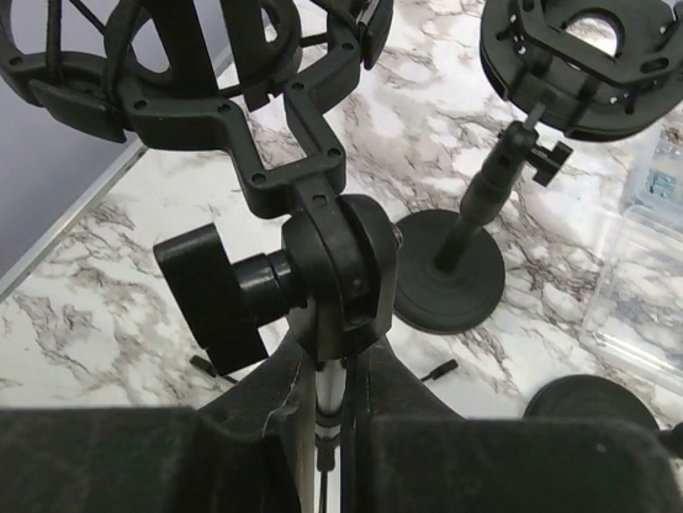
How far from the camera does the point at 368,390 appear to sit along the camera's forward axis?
87 mm

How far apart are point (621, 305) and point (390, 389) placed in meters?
0.396

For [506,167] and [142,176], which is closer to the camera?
[506,167]

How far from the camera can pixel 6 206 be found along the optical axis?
1.294 ft

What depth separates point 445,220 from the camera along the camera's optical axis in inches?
16.14

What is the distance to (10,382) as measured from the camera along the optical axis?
357 mm

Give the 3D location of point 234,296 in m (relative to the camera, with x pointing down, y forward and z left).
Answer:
(0.008, 0.101, 0.022)

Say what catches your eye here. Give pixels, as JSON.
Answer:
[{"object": "shock mount", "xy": [189, 40]}]

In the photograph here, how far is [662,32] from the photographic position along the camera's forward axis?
24.4 centimetres

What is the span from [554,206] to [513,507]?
1.499ft

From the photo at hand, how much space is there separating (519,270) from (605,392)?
0.118m

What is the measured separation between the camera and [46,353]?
0.367m

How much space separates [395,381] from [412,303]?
295mm

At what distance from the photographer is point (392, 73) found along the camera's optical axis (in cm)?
49.3

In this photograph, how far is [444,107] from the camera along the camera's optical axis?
0.480m

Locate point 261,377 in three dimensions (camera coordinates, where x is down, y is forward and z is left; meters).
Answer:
(0.024, 0.094, 0.015)

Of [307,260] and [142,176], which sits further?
[142,176]

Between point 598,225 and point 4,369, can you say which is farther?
point 598,225
